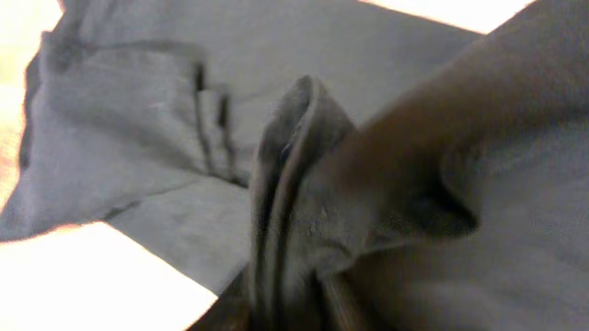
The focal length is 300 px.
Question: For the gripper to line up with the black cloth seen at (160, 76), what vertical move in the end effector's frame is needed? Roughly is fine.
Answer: 4 cm up

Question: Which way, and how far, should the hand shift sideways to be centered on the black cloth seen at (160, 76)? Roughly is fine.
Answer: 9 cm left

